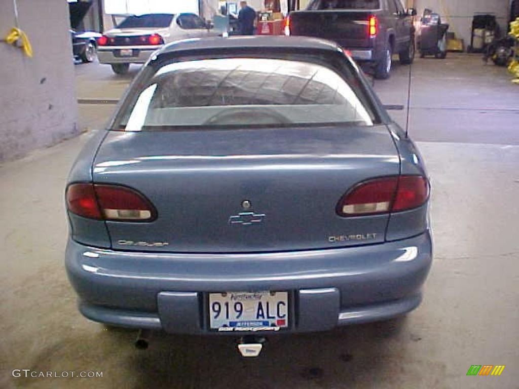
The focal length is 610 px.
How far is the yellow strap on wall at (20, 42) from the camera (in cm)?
616.0
